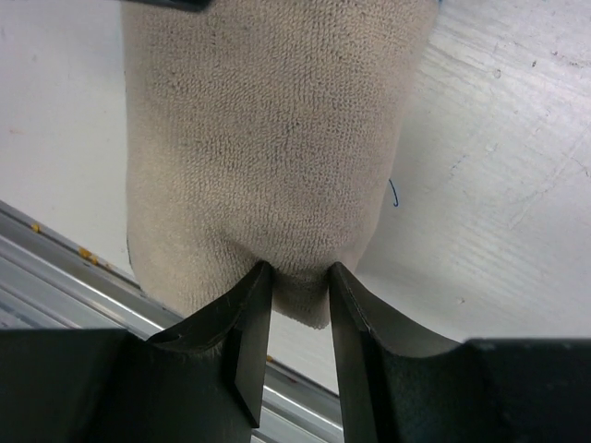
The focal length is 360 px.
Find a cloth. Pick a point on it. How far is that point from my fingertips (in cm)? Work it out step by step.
Where the fingertips would meet: pixel (299, 271), depth ≈ 14.9 cm
Cloth: pixel (265, 103), depth ≈ 11.9 cm
Ahead = object depth − fingertip depth = 11.9 − 14.9 = -3.0 cm
Right of the fingertips ≈ -1.1 cm
Down from the fingertips ≈ -5.8 cm
Distance = √(ahead² + right² + down²) = √((-3.0)² + (-1.1)² + (-5.8)²) = 6.6 cm
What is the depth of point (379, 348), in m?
0.066
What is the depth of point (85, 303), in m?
0.262
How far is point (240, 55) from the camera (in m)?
0.116
